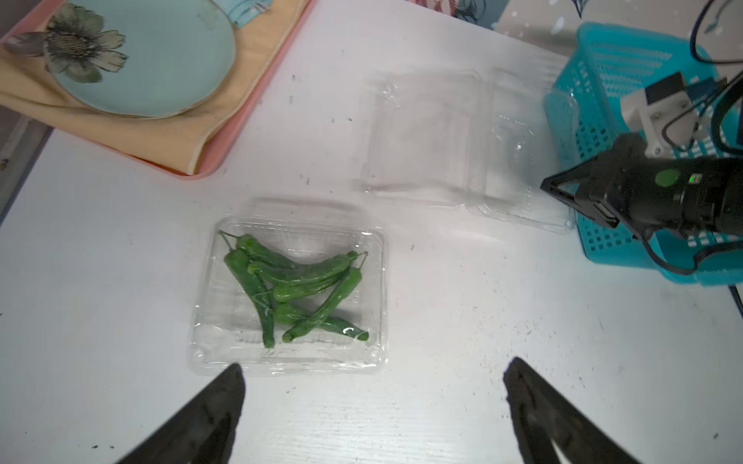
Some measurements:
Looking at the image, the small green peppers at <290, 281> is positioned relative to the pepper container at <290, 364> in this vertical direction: up.
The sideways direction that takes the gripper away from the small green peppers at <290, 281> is right.
